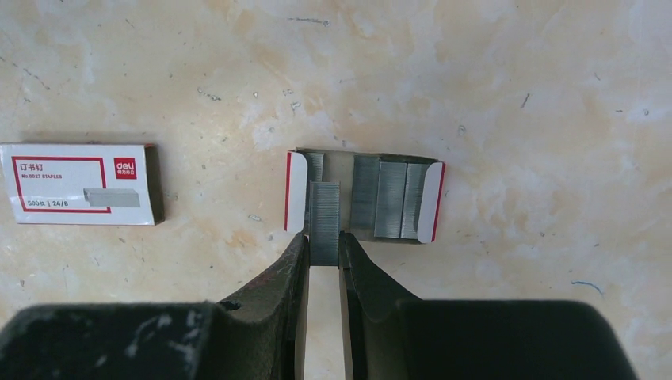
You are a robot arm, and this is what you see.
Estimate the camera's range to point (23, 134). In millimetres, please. Approx. 165 mm
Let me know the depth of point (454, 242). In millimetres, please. Approx. 173 mm
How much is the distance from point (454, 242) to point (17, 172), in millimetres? Approx. 212 mm
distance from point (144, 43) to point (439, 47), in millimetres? Approx. 133 mm
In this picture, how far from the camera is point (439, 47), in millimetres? Approx. 152 mm
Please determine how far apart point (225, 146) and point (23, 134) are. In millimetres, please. Approx. 99 mm
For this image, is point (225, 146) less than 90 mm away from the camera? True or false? False
